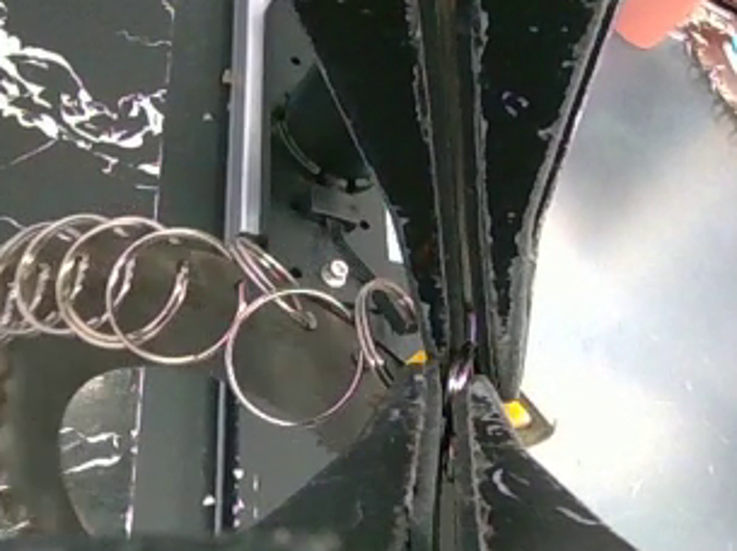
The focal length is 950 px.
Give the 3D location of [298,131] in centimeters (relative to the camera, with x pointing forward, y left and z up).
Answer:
(50.3, 3.6, 7.6)

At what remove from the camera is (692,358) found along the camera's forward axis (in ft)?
2.017

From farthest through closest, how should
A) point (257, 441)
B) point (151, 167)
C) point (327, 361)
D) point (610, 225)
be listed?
point (610, 225) → point (151, 167) → point (257, 441) → point (327, 361)

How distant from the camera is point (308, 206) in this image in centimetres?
49.5

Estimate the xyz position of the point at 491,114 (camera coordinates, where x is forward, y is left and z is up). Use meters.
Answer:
(0.113, -0.015, 0.019)

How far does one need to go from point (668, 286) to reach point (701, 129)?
0.649 ft

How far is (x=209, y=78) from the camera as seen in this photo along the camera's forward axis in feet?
1.727

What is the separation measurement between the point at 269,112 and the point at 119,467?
0.212 metres

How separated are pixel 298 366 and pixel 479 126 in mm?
62

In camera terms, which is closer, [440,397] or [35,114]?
[440,397]

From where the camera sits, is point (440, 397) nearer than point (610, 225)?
Yes

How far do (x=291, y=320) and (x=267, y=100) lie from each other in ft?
1.235

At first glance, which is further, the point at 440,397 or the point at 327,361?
the point at 327,361

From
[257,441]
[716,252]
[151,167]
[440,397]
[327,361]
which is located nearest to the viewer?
[440,397]

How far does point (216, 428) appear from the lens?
0.428 metres

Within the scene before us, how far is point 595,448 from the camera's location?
20.83 inches

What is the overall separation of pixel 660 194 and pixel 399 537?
0.652 m

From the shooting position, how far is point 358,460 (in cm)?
10.1

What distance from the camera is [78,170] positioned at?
449 mm

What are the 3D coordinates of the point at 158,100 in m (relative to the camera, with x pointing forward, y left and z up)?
(0.493, 0.106, 0.089)

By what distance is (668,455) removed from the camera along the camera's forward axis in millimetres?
556

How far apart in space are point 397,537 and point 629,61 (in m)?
0.739

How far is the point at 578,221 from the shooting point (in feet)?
2.039
